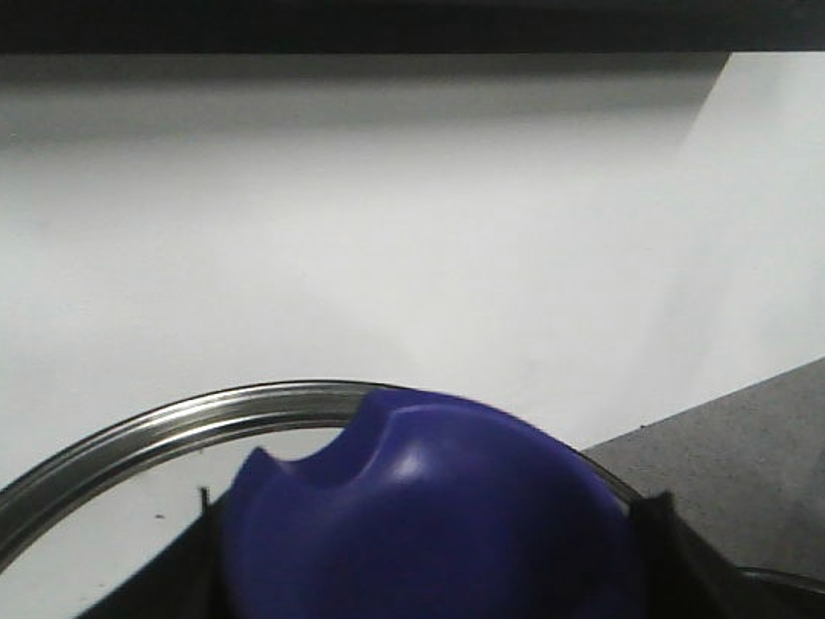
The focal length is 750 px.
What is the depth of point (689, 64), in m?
0.427
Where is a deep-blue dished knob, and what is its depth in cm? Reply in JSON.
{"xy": [433, 574], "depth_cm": 11.3}
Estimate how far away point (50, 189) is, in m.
0.265
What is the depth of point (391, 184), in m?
0.348
